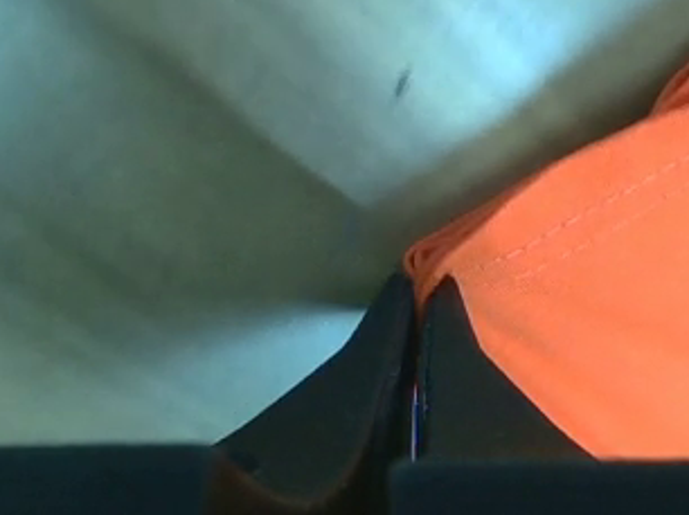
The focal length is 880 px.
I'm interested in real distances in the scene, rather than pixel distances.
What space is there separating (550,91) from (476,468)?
11.3 centimetres

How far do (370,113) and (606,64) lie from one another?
41mm

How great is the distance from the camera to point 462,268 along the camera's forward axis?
0.15 meters

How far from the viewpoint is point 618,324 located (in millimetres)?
160

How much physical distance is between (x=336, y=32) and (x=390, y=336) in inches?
1.83

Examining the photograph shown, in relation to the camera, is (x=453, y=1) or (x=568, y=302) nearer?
(x=453, y=1)

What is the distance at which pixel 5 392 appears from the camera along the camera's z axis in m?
0.15

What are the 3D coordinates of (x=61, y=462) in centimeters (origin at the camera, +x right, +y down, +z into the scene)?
(-1.1, 0.8, 3.6)

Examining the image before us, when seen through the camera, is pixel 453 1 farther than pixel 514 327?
No

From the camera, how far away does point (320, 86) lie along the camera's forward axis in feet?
0.44

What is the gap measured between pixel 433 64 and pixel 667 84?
43mm

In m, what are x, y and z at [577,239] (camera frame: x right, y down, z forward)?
(0.041, -0.003, 0.151)

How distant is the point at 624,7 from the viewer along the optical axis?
0.14 metres

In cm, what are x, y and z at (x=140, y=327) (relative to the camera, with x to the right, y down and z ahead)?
(-3.2, 1.1, 14.8)

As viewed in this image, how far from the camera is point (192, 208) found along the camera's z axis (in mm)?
139

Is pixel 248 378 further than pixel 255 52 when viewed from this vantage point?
Yes

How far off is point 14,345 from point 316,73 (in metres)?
0.06

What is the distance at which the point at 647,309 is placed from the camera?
160 millimetres

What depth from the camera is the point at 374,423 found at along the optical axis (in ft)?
0.29

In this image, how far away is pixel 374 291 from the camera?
0.503 ft
